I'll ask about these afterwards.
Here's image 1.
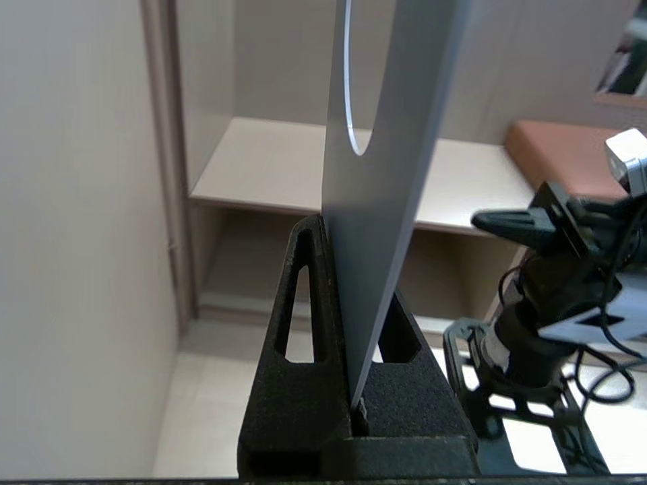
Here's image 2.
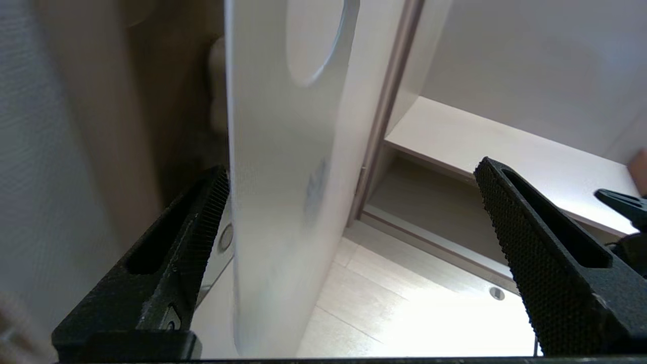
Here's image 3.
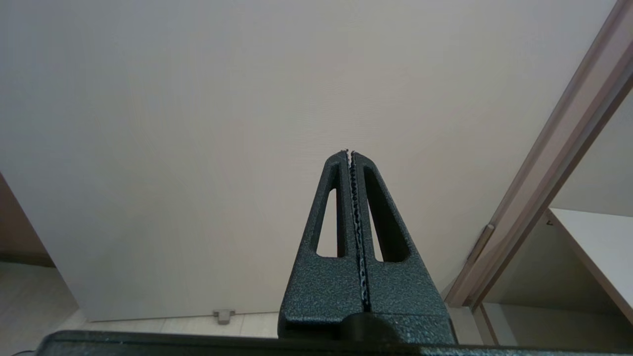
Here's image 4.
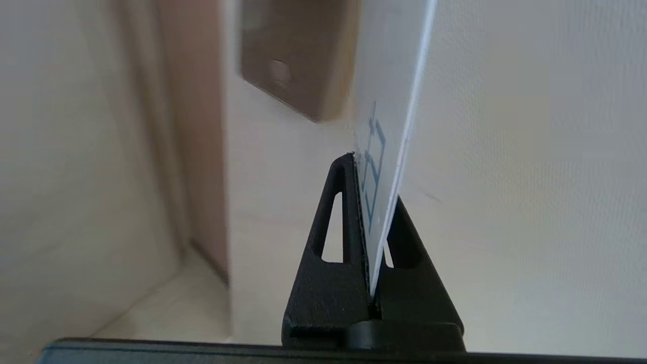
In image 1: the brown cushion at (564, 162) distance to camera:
113 cm
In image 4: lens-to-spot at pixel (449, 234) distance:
18 cm
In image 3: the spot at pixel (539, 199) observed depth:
60 cm
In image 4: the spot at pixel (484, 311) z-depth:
20 cm
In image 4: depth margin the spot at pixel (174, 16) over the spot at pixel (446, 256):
28 cm
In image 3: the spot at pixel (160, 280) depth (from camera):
73 cm
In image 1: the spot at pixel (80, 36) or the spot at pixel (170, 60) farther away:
the spot at pixel (170, 60)
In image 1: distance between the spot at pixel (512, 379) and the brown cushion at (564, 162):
79 cm
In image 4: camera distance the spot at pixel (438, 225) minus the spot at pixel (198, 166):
-51 cm
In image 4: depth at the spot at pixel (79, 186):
54 cm
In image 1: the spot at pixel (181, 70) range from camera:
80 cm
